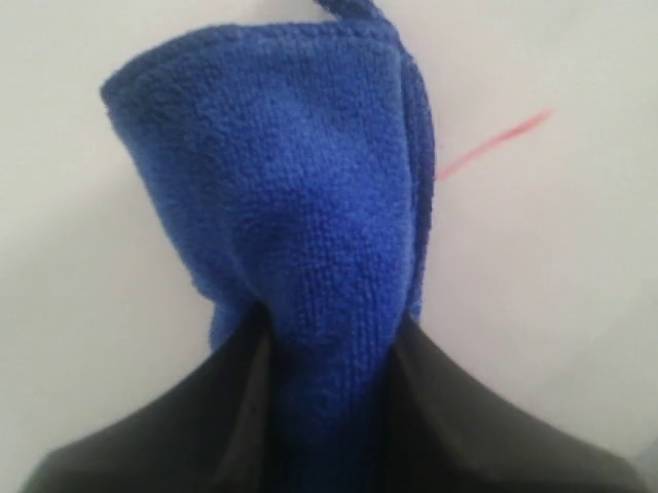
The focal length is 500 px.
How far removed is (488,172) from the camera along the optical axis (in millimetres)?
141

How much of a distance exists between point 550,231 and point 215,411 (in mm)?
105

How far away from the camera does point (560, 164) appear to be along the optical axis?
138 mm

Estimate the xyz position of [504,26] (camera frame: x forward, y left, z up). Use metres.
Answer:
(0.140, -0.049, 0.054)

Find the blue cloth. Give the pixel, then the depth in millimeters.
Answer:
(299,205), 95 millimeters

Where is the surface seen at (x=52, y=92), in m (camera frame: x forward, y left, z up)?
(0.159, 0.085, 0.041)

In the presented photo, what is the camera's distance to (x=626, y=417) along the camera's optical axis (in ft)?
0.446

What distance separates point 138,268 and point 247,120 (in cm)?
8.1

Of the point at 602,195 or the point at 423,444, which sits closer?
the point at 423,444

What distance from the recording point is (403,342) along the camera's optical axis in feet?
0.322

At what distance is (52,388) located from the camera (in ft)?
0.523

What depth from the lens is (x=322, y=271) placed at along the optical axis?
0.096 meters

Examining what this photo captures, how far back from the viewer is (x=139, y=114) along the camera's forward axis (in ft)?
0.323

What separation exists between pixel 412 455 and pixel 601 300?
3.40 inches

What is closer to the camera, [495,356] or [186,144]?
[186,144]

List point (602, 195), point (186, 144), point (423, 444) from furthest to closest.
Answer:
point (602, 195), point (186, 144), point (423, 444)

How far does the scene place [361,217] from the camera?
98 mm

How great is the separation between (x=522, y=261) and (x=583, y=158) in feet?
0.105
